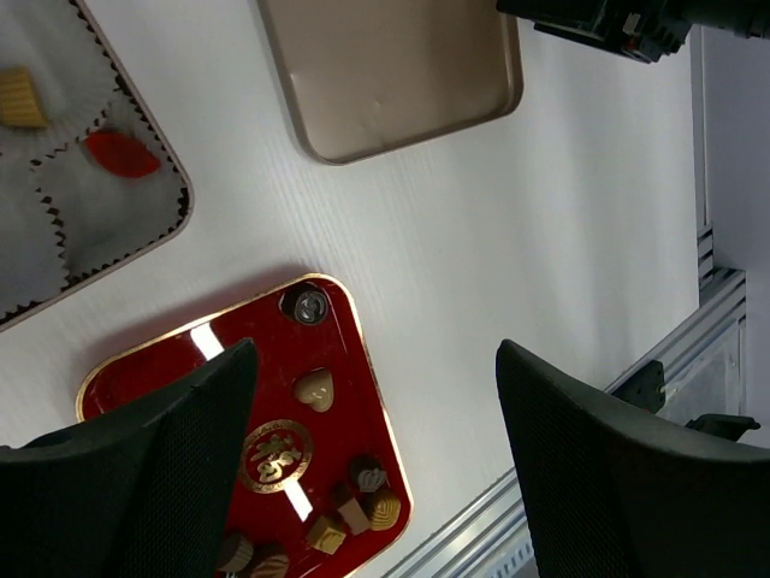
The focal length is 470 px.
The sideways direction that takes the gripper away from the tan chocolate at x=18, y=96 is right.
Since the tray at x=181, y=361 won't move, the tan heart at x=314, y=388 must go to the left in the image to meet it.
depth from camera, the tan chocolate at x=18, y=96 vs the tan heart at x=314, y=388: closer
Vertical direction of the tray at x=181, y=361 from the tan chocolate at x=18, y=96 in the frame: down
The vertical direction in the picture that takes the tan heart at x=314, y=388 to the tan chocolate at x=18, y=96 is up.
